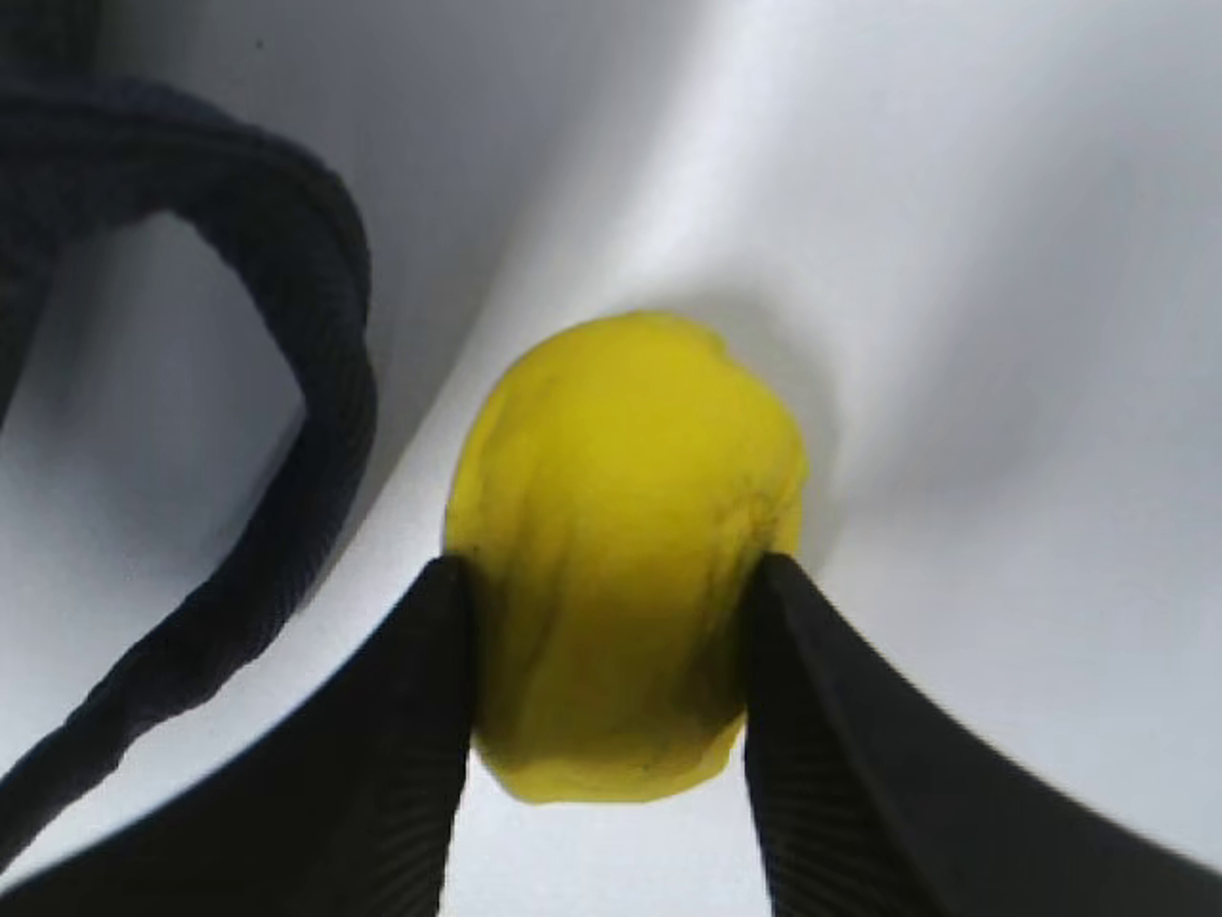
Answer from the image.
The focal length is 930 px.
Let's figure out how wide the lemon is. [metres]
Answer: 0.039
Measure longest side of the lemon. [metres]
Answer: 0.064
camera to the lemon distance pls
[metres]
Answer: 0.107
